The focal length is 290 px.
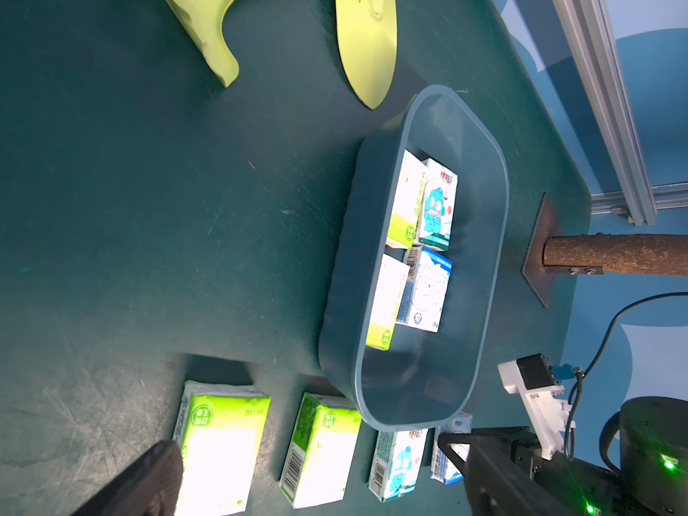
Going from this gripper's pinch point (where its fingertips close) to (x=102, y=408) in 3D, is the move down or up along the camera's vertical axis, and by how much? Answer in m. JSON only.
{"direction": "down", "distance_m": 0.022}

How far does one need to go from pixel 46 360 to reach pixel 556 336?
0.767 metres

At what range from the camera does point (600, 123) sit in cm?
46.3

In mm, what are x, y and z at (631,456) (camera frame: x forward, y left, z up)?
(217, -207, -134)

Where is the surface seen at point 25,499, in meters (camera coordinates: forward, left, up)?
(0.127, 0.161, -0.113)

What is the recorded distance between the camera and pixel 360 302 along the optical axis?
7.49 inches

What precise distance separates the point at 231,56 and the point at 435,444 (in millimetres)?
407

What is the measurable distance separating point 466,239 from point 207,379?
10.40 inches

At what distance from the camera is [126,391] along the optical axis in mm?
153

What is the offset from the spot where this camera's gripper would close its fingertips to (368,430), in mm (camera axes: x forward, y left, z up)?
(191, -30, -106)

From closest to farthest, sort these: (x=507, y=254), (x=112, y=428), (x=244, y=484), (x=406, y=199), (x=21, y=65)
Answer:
1. (x=21, y=65)
2. (x=112, y=428)
3. (x=244, y=484)
4. (x=406, y=199)
5. (x=507, y=254)

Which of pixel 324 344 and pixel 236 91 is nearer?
pixel 236 91

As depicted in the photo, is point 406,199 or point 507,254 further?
point 507,254

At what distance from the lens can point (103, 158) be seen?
144 mm

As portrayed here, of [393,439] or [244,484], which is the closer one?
[244,484]

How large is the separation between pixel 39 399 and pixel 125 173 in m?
0.116

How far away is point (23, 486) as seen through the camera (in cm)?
12.6

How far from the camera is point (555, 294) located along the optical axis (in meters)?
0.594

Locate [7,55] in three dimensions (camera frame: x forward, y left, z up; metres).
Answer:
(0.122, 0.149, 0.084)

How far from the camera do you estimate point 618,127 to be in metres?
0.467

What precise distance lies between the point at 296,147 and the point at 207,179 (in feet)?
0.229

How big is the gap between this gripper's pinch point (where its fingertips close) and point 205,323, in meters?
0.122

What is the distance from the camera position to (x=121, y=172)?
0.487 ft

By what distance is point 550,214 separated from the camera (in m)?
0.538

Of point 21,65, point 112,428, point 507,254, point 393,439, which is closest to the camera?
point 21,65

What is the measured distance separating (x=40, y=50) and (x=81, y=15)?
2.5 cm

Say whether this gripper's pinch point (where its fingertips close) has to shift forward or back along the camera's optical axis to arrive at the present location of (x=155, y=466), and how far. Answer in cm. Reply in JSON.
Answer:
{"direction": "back", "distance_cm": 1.9}
